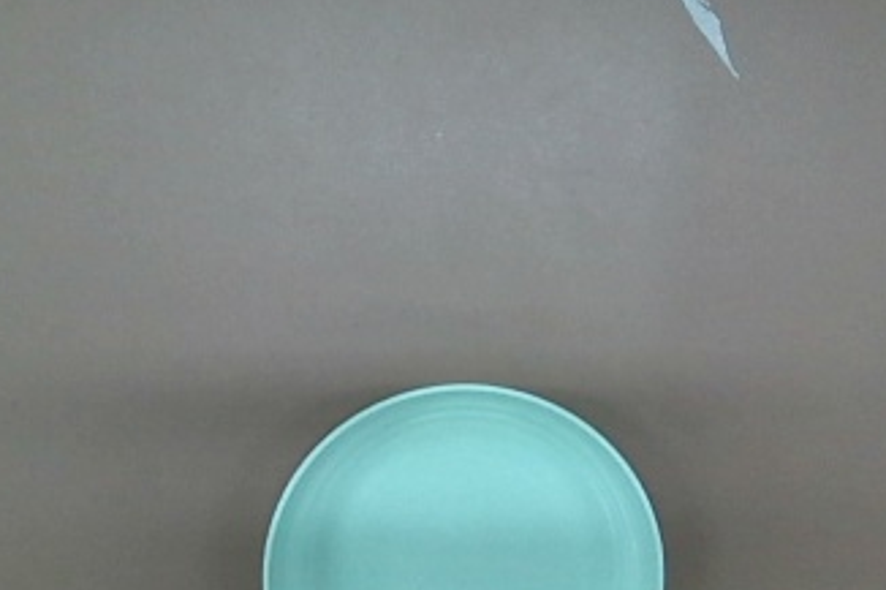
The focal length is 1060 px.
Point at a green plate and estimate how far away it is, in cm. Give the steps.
Position in the image: (463, 547)
Edge pixels: (264, 577), (661, 577)
Span in pixels = 661 - 264 = 397 px
True span ≈ 19.9 cm
Depth = focal length × true span / span in pixels = 1060 × 19.9 / 397 = 53.1 cm
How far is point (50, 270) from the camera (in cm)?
52.8
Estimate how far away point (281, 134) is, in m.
0.524
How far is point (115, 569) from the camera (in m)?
0.546
